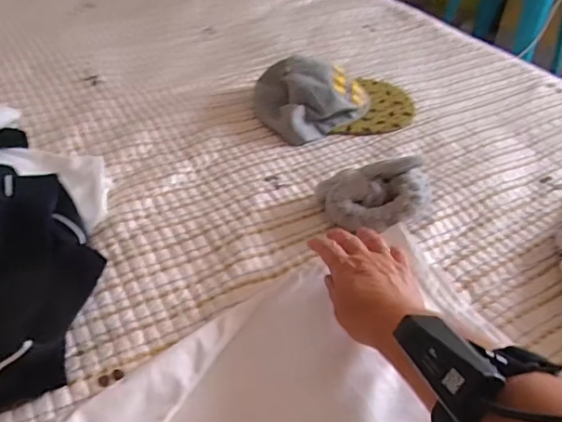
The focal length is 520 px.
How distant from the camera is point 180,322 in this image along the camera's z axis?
1.603ft

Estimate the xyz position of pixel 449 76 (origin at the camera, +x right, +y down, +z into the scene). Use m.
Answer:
(0.305, -0.244, 0.963)

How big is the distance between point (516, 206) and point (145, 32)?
77.7 centimetres

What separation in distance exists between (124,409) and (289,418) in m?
0.13

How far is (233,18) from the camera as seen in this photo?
1.14 m

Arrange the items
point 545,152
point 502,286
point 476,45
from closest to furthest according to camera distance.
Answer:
1. point 502,286
2. point 545,152
3. point 476,45

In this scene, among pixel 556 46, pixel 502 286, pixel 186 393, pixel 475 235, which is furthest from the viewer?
pixel 556 46

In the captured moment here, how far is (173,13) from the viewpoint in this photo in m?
1.14

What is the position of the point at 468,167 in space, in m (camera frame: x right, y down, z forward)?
(0.252, -0.058, 0.711)

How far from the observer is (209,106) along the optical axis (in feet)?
2.70

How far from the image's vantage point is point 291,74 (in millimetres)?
788

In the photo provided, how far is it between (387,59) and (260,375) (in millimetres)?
749

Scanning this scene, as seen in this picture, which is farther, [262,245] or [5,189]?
[262,245]

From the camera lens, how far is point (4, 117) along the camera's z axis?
2.013 ft

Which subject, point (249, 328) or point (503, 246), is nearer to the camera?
point (249, 328)

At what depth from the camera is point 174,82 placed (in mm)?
897

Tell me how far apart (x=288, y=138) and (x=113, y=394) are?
439mm

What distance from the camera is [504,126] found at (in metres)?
0.83

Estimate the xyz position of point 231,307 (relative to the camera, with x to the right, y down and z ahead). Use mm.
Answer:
(-48, 93, 503)

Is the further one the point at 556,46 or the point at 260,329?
the point at 556,46

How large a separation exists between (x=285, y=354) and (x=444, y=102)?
58.6cm

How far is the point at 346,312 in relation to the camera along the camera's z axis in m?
0.45

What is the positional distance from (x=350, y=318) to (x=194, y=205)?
26.2cm
